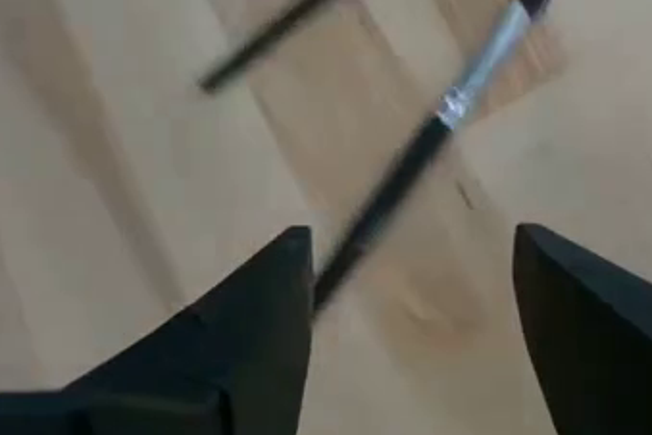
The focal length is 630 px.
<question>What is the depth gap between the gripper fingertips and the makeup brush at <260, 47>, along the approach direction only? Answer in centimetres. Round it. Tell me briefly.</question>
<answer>Approximately 10 cm.</answer>
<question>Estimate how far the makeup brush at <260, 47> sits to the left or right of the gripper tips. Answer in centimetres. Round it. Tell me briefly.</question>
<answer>4 cm to the left, approximately.</answer>
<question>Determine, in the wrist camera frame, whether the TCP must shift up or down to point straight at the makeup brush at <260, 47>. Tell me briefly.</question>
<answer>I'd say up.</answer>
